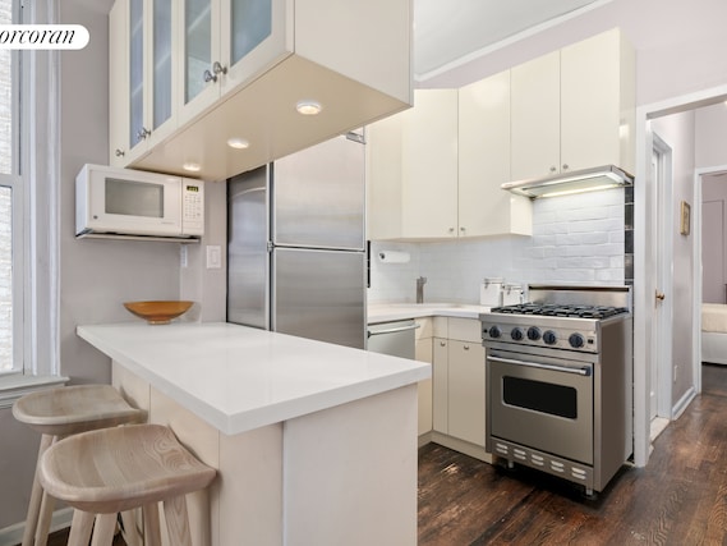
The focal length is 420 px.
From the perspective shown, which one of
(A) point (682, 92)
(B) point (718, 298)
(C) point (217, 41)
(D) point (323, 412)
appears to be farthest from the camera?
(B) point (718, 298)

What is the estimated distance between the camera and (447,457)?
2.75m

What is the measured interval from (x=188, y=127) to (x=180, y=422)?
3.11 feet

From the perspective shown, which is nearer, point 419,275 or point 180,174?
point 180,174

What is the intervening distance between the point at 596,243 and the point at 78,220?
2.95 metres

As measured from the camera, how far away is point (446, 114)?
3148 mm

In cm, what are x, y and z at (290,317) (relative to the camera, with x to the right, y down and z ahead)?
(-35, 21, 202)

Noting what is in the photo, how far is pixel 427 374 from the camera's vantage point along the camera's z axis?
1116 millimetres

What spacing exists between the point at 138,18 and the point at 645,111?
9.21ft

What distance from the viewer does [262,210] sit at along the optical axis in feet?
6.50

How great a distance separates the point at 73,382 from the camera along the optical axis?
6.55 ft

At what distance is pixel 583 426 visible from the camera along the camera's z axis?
223cm

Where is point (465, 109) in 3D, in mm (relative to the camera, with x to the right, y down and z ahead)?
(739, -1184, 3081)

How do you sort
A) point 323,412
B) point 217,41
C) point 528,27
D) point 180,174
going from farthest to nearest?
1. point 528,27
2. point 180,174
3. point 217,41
4. point 323,412

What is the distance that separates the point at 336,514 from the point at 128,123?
5.95 feet

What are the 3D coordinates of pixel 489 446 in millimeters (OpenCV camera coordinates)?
(764, 1051, 2575)

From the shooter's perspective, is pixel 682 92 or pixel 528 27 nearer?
pixel 682 92

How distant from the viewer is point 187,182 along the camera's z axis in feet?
6.56

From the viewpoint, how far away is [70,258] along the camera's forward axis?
6.43 ft

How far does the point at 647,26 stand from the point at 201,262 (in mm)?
2992

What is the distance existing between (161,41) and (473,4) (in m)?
2.12

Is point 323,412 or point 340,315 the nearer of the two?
point 323,412

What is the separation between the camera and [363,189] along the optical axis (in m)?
2.40
